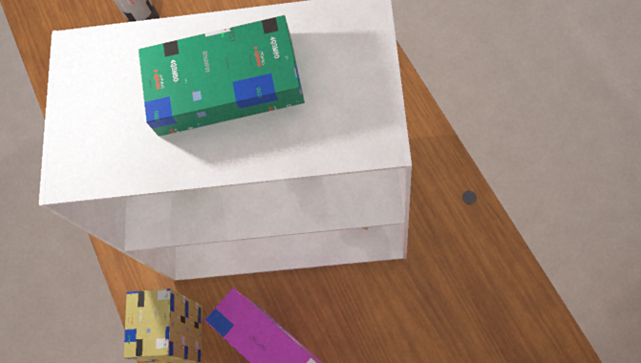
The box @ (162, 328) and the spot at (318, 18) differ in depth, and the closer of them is the spot at (318, 18).
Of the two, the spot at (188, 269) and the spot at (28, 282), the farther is the spot at (28, 282).
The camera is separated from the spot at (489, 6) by 2221 millimetres.
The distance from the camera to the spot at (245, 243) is 1137 millimetres.
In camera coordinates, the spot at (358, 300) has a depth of 1086 millimetres.
